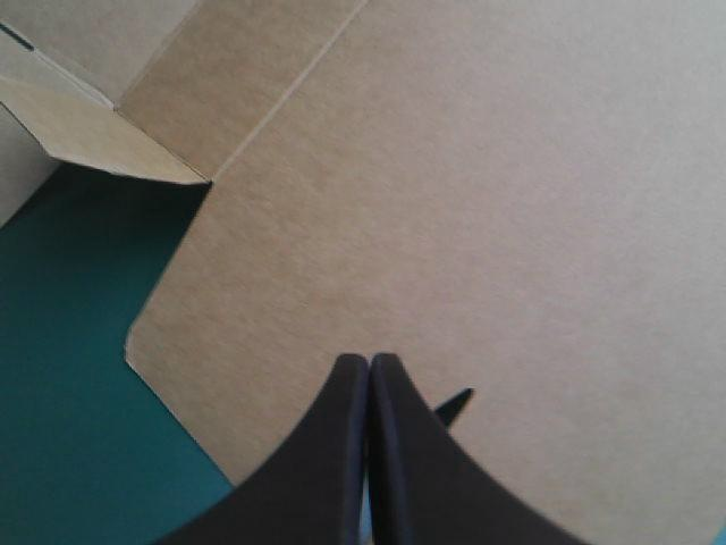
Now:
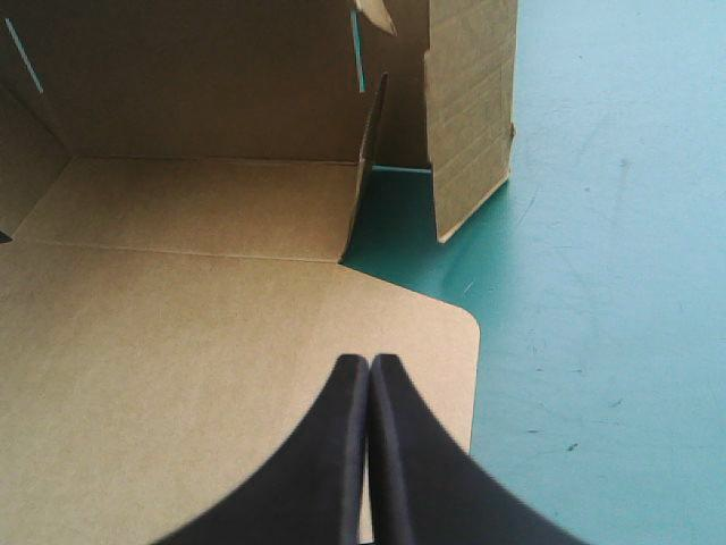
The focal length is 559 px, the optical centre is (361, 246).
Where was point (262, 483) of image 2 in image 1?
on the gripper
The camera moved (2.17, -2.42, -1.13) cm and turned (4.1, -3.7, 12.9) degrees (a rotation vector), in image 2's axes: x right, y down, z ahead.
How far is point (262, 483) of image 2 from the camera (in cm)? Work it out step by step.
In image 1: it moves with the camera, so can't triangulate
Depth ≈ 7.2 cm
